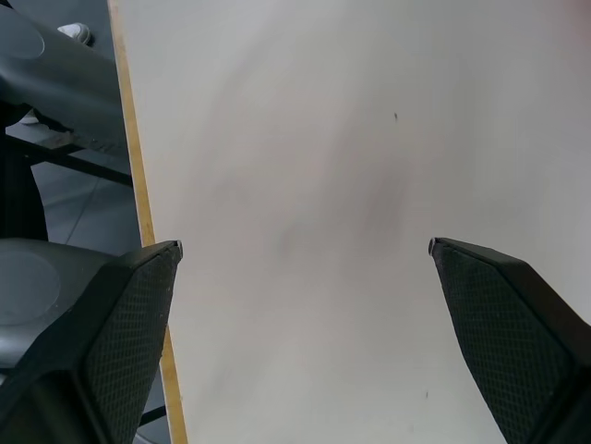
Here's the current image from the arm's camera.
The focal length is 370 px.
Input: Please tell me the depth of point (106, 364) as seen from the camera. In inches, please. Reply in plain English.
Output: The depth of point (106, 364) is 2.4 in.
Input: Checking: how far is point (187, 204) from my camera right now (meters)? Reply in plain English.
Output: The camera sees point (187, 204) at a depth of 0.153 m.
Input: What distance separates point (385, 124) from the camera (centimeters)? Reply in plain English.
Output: From where the picture was taken, point (385, 124) is about 14.5 cm away.
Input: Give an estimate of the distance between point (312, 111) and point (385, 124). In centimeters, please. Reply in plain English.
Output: Measured point to point, point (312, 111) and point (385, 124) are 3.1 cm apart.
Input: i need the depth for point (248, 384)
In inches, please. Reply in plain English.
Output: The range from the camera to point (248, 384) is 4.8 in.
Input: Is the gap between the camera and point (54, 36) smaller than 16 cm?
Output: no
